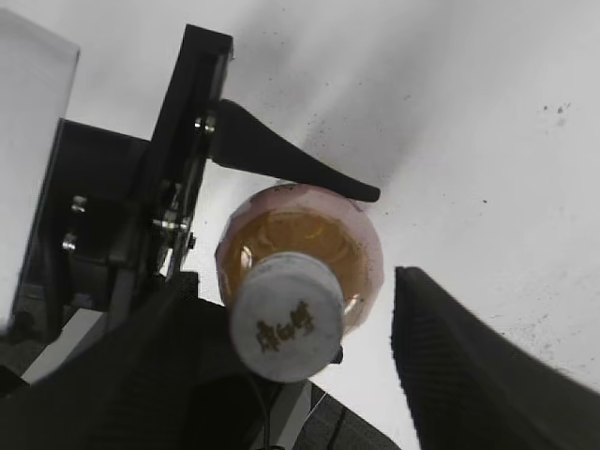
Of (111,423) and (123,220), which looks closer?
(111,423)

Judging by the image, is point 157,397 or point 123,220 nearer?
point 157,397

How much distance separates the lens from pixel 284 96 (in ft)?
1.050

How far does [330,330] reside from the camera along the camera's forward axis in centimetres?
11.1

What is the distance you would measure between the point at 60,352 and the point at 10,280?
581 mm

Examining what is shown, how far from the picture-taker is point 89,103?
0.330 meters

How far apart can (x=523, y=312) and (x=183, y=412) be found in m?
0.290

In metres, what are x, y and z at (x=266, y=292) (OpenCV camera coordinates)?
(-0.009, 0.020, 0.110)

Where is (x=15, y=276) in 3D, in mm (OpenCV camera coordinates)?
(-58, 14, 93)

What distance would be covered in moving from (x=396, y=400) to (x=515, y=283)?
12.2 cm

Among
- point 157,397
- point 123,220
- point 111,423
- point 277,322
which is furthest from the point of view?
point 123,220

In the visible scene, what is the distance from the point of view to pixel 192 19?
0.317 metres

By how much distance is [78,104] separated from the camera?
1.084 ft

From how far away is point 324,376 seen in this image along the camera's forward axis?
0.345 m

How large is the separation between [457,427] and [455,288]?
0.265 metres

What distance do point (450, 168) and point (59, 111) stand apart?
10.64 inches

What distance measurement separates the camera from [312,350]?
0.111 meters

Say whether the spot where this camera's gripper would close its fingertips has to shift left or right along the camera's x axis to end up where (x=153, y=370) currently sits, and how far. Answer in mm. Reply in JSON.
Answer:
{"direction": "left", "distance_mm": 26}

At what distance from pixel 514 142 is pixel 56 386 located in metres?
0.311

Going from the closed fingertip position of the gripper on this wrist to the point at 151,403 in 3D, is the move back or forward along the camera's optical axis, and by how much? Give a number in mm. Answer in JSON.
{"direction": "back", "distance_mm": 37}

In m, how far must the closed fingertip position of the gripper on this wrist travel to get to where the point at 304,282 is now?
0.012

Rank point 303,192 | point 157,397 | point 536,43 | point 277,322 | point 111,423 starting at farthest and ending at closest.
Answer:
1. point 536,43
2. point 303,192
3. point 277,322
4. point 157,397
5. point 111,423

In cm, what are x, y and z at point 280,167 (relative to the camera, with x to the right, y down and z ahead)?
(-0.8, -1.5, 17.1)

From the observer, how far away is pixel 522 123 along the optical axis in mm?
311

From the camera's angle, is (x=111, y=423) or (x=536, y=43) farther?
(x=536, y=43)

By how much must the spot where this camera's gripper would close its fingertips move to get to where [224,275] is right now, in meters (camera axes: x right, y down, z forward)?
(-0.026, -0.002, 0.038)

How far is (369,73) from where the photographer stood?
12.36 inches
